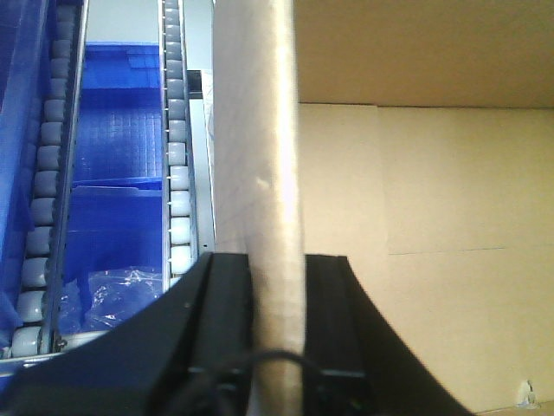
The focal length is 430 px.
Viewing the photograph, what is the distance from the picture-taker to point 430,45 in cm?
28.3

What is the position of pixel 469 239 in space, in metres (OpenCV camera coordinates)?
(0.173, 0.043, 0.369)

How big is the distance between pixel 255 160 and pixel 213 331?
43mm

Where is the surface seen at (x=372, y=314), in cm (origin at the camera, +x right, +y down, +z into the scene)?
(2.3, 2.7, 9.2)

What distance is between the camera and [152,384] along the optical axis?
6.0cm

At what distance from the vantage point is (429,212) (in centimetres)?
36.6

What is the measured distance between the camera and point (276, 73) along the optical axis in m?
0.105

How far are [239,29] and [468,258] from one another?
0.313 m

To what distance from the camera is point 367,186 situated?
1.164ft

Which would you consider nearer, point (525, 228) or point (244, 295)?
point (244, 295)

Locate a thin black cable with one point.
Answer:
(264, 354)

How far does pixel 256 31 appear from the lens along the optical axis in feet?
0.371

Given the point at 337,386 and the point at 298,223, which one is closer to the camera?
the point at 337,386

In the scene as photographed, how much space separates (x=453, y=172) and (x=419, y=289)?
107mm

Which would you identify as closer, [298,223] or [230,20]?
[298,223]

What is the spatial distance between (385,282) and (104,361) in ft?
1.004

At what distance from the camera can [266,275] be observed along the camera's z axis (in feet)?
0.315

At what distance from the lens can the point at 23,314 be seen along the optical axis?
1.403 ft
